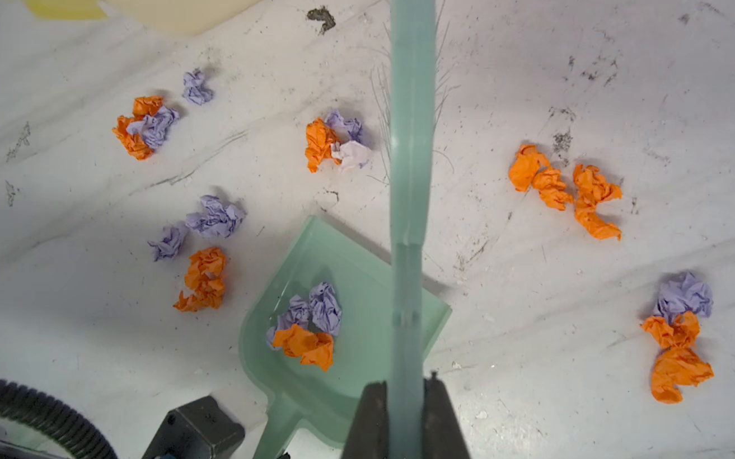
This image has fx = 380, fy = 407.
(1) Under 80 centimeters from the camera, the point at [312, 158]?
(A) No
(B) Yes
Solution: (B) Yes
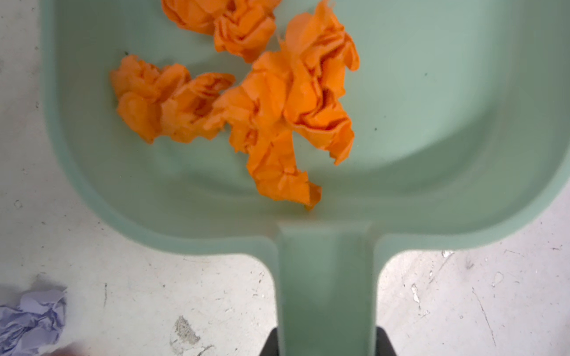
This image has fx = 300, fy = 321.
(2) Under 6 centimeters from the camera, the point at [469, 137]?
(A) No
(B) Yes
Solution: (A) No
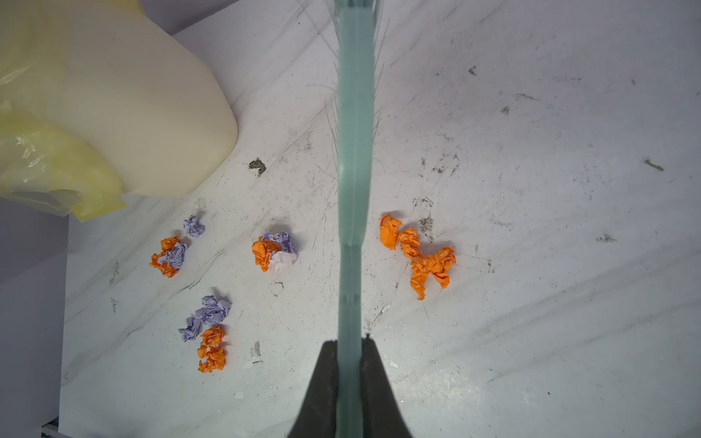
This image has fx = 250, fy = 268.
(3) Under 40 centimeters from the camera, the point at [180, 143]?
(A) No
(B) Yes
Solution: (B) Yes
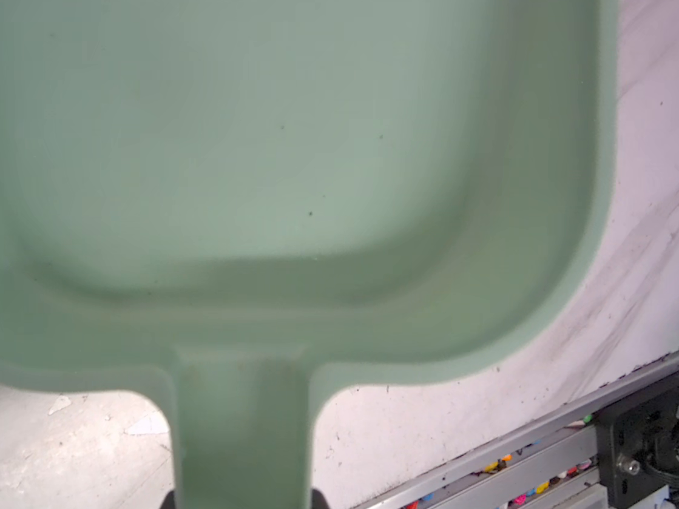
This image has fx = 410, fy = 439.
(4) Under 20 centimeters from the camera, the point at [291, 80]?
(A) No
(B) Yes
Solution: (B) Yes
